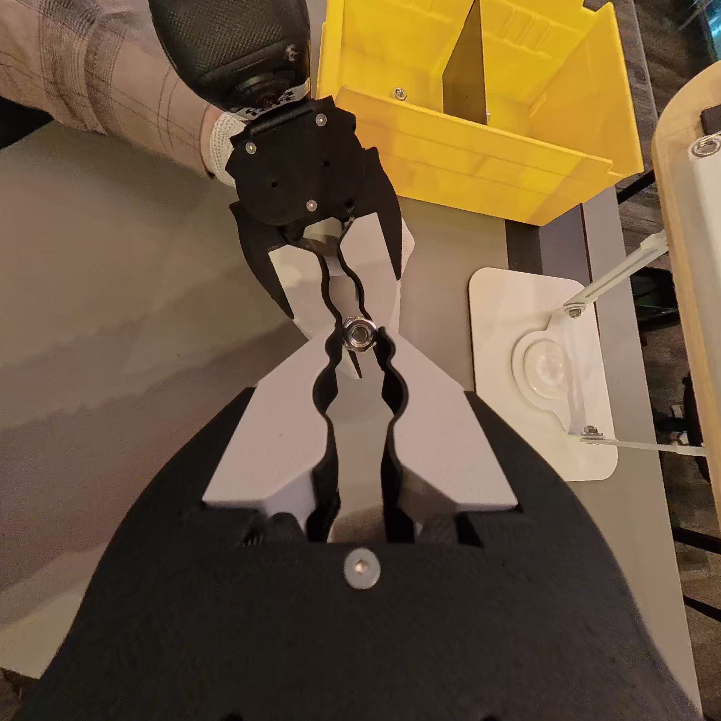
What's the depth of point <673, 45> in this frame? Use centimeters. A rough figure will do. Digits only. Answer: 269
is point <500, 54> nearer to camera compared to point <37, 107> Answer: No
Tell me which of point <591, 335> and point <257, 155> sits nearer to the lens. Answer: point <257, 155>
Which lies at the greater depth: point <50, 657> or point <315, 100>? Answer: point <50, 657>
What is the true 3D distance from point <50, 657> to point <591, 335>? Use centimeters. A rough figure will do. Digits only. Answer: 54
